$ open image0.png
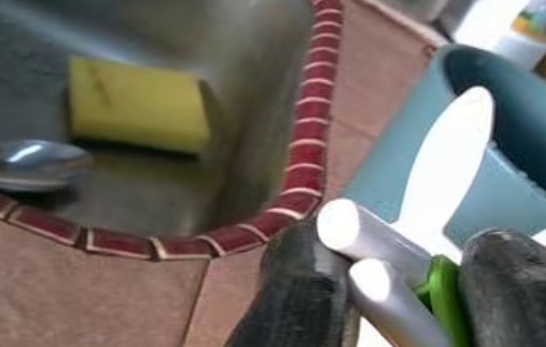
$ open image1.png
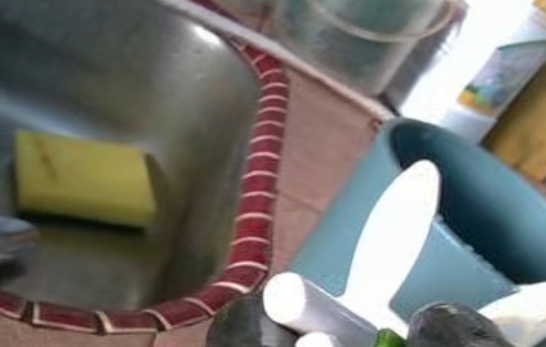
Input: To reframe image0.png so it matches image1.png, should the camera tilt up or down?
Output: Up.
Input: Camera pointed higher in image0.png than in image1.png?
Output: No.
